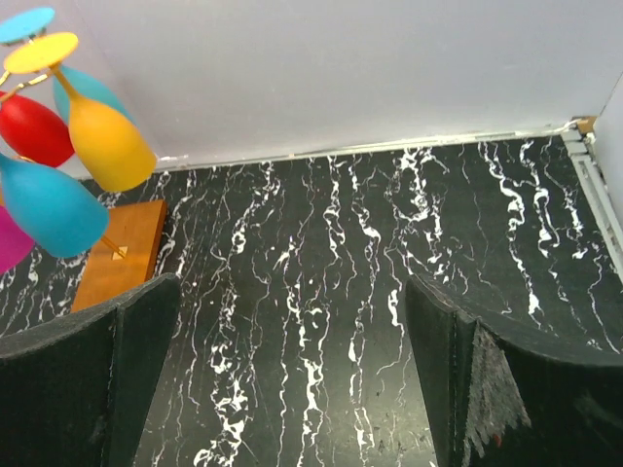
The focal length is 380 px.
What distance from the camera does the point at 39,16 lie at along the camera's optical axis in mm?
446

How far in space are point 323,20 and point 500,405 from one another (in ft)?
1.901

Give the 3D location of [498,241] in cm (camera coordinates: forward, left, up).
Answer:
(54.6, -26.7, -0.7)

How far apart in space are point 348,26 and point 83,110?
0.369 metres

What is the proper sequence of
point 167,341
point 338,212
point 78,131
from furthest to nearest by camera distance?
point 338,212, point 78,131, point 167,341

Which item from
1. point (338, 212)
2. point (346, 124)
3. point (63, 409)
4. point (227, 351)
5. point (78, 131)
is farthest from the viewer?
point (346, 124)

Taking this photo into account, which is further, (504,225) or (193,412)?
(504,225)

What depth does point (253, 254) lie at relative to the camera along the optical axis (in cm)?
61.6

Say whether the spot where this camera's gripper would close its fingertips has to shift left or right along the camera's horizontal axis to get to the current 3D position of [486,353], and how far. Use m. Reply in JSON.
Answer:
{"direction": "right", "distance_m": 0.047}

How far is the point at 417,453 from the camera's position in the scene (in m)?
0.425

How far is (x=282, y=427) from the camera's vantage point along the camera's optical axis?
46.7 cm

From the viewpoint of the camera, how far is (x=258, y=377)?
0.506 metres

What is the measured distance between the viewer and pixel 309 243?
0.608 metres

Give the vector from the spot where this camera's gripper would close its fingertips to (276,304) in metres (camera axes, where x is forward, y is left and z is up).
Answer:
(0.411, 0.043, -0.081)

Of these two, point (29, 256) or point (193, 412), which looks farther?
point (29, 256)

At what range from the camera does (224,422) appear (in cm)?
48.3

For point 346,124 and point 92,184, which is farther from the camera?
point 92,184

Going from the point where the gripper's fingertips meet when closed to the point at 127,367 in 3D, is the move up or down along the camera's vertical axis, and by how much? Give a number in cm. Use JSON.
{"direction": "down", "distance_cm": 1.8}

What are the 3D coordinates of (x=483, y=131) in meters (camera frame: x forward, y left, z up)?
(0.669, -0.301, 0.185)

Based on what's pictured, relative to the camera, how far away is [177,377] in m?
0.527

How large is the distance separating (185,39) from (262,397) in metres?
0.532

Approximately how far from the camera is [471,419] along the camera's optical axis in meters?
0.091

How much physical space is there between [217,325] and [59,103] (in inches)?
14.41

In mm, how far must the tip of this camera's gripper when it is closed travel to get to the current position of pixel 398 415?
374

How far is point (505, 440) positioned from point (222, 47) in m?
0.634

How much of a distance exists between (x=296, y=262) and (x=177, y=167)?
1.151 feet

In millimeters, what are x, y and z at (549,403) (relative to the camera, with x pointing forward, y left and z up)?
(63, -39, -28)
